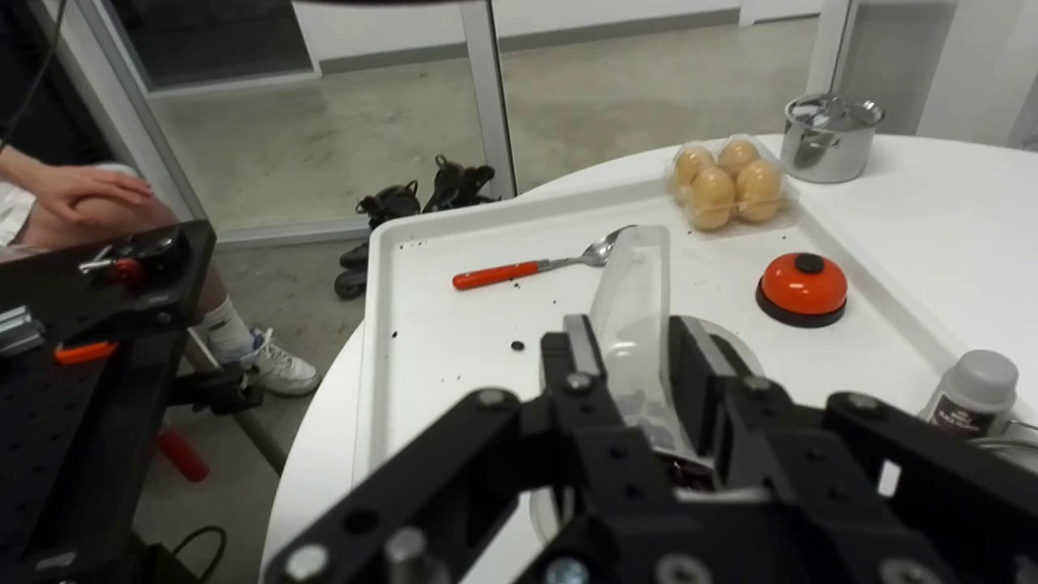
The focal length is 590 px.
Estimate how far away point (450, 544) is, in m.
0.10
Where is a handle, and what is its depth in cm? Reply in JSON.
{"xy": [477, 278], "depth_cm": 58.9}
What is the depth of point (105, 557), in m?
0.29
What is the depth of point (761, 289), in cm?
51.9
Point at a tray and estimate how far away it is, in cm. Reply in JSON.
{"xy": [881, 355], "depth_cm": 46.5}
